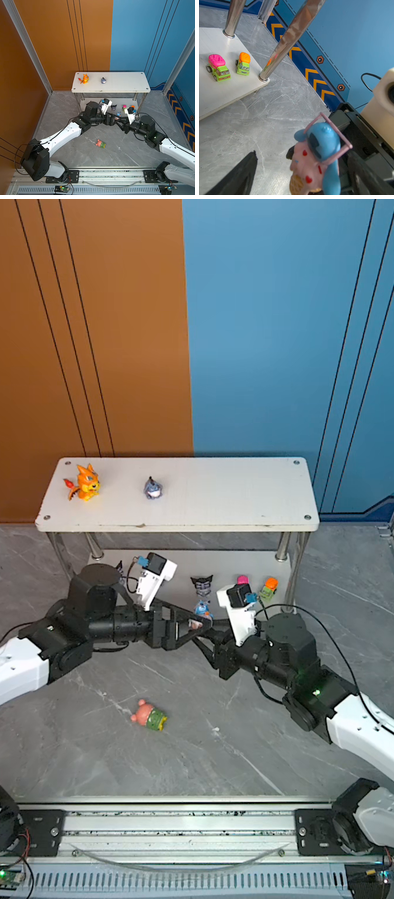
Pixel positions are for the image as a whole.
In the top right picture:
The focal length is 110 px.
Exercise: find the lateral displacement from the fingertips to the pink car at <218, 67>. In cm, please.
Just about 17.5 cm left.
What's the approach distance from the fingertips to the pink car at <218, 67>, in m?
The pink car at <218, 67> is 0.175 m ahead.
